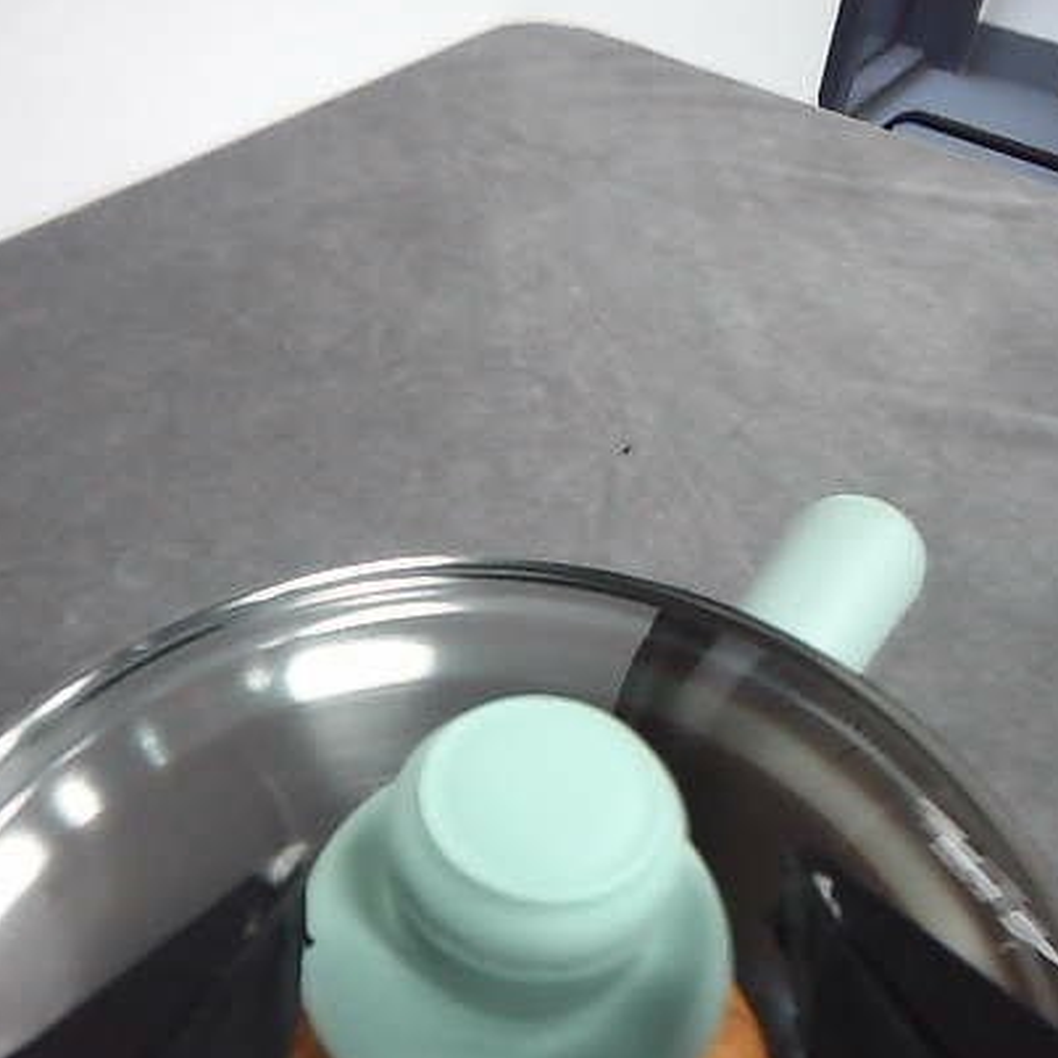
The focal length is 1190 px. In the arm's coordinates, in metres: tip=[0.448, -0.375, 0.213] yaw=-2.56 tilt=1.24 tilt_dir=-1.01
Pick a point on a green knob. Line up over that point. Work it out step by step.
Green knob: at (514, 896)
Going straight down, the gripper lands at: (555, 891)
Offset right in the picture ≈ -0.004 m
Offset up in the picture ≈ -0.004 m
Picture right, in the arm's axes = (cos(yaw), sin(yaw)) = (cos(-2.56), sin(-2.56)) = (-0.836, -0.549)
Picture up, in the arm's axes = (-sin(yaw), cos(yaw)) = (0.549, -0.836)
Move = offset right × picture right + offset up × picture up = -0.004 × (-0.836, -0.549) + (-0.004) × (0.549, -0.836) = (0.001, 0.006) m
Goal = tip + move = (0.448, -0.375) + (0.001, 0.006) = (0.449, -0.369) m
Distance to move = √(0.001² + 0.006²) = 0.006 m
Lined up already (within 0.02 m)? 0.006 < 0.02, so yes
